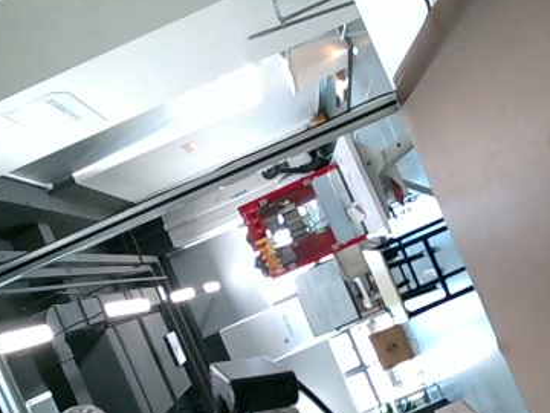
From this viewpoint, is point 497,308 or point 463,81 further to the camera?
point 497,308

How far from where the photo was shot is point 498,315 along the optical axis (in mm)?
1332

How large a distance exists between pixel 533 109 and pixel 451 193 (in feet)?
1.80

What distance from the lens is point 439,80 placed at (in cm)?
109.6

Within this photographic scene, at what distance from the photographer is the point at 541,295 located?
1.01 meters

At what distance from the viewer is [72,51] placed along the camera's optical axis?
280.9 centimetres

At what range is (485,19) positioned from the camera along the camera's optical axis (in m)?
0.82

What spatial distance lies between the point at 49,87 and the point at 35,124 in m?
0.41

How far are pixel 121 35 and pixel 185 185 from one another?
5.241 ft

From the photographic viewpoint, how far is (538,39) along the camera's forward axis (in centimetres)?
70.4

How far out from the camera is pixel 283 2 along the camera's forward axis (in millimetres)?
2974

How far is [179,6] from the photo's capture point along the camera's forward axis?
9.077ft

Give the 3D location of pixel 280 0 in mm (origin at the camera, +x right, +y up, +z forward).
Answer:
(29, 979, 2945)

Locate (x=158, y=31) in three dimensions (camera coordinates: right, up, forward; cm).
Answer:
(-52.7, 78.6, 278.8)

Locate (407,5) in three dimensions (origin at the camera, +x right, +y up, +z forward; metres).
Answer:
(0.242, 0.364, 1.105)

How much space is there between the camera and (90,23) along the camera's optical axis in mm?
2800

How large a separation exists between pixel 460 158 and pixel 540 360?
0.44 m

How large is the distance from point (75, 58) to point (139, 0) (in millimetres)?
394

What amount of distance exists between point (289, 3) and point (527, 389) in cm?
226.2
